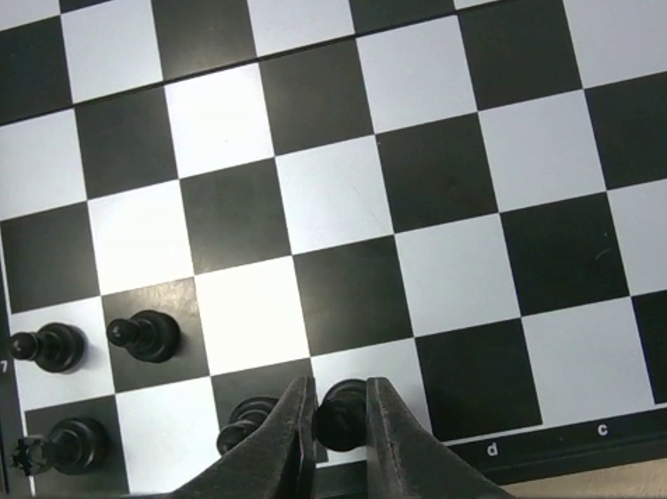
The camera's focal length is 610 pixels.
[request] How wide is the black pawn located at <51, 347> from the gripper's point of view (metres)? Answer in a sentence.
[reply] The black pawn located at <51, 347> measures 0.014 m across.
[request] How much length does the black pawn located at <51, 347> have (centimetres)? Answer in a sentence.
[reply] Judging from the image, the black pawn located at <51, 347> is about 2.3 cm long.
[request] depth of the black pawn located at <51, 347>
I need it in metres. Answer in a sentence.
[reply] The distance from the camera to the black pawn located at <51, 347> is 0.185 m.
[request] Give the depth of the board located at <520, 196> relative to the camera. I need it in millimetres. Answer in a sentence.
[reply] In this image, the depth of the board located at <520, 196> is roughly 179 mm.
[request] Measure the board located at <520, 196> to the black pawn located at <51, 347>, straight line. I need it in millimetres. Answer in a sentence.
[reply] The estimated distance from the black pawn located at <51, 347> to the board located at <520, 196> is 149 mm.
